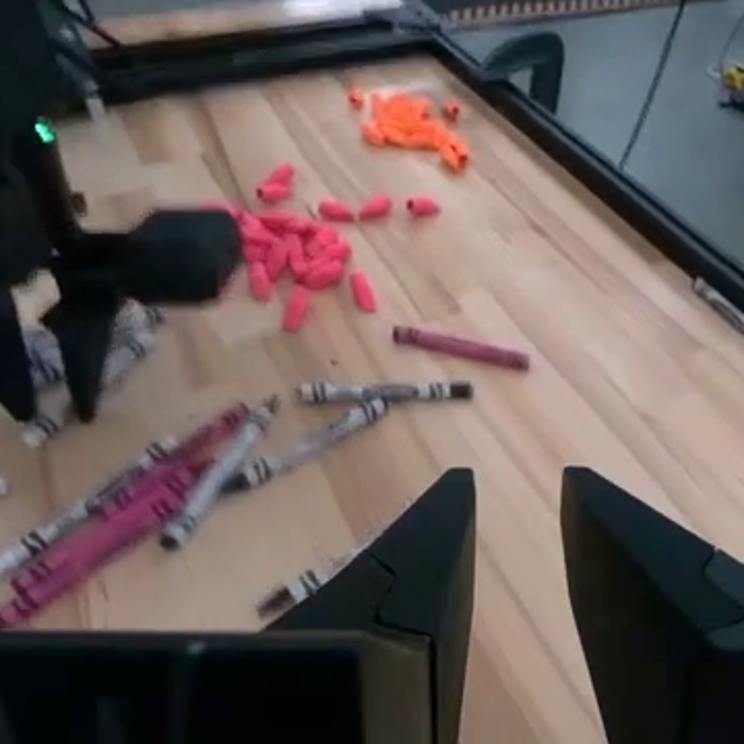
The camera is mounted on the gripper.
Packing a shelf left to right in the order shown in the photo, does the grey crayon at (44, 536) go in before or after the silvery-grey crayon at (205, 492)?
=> Before
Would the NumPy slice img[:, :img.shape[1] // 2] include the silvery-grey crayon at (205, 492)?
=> Yes
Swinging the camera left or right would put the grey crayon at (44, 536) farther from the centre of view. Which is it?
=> Right
